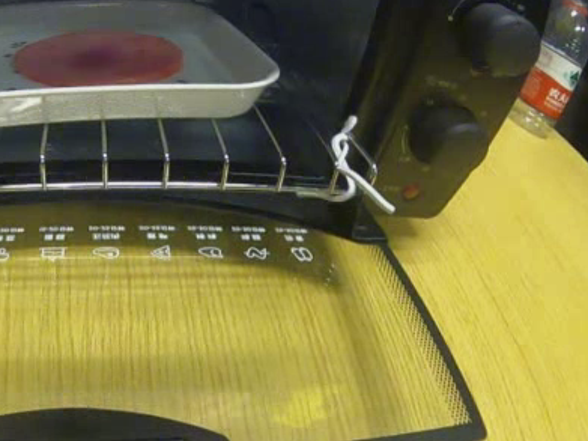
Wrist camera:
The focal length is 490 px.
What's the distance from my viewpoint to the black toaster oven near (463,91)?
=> Approx. 211 mm
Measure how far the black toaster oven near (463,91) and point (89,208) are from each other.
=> Approx. 186 mm
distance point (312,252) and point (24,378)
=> Approx. 146 mm
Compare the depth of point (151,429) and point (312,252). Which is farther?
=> Point (312,252)
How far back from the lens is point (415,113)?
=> Approx. 217 mm
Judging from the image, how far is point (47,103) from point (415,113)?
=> Approx. 153 mm
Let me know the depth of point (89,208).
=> Approx. 214 mm
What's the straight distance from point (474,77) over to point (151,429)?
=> Approx. 206 mm
